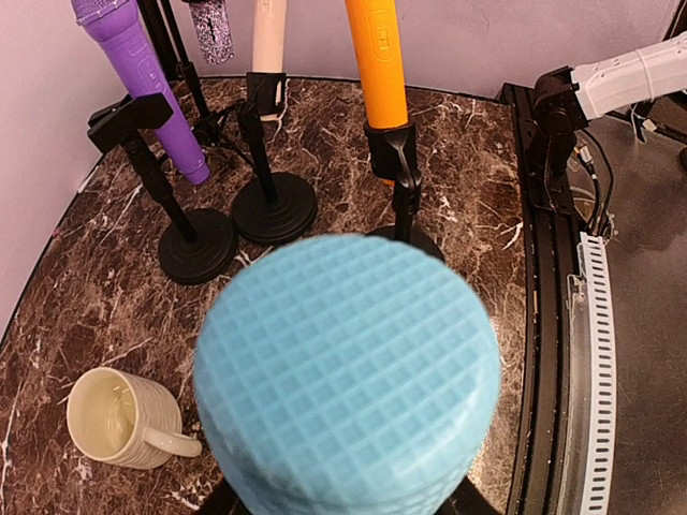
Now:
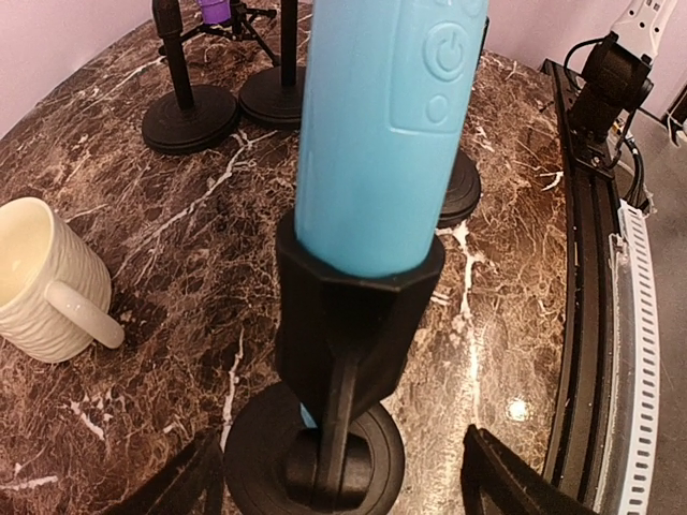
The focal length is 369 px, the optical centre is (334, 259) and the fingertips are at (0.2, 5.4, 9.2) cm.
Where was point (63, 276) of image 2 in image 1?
[150, 420]
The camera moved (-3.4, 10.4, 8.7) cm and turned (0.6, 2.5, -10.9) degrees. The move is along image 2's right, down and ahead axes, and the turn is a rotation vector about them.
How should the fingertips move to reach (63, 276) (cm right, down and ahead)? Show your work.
In image 1: (150, 420)
Lens distortion: too large to triangulate
Depth by eye ~ 18.9 cm
Right of the camera ~ -17.1 cm
Down from the camera ~ 1.1 cm
Offset = (right, down, depth) - fingertips = (-17.1, 1.1, 18.9) - (0.2, 5.4, 9.2) = (-17.3, -4.3, 9.7) cm
Would closing now pinch that exact spot? no
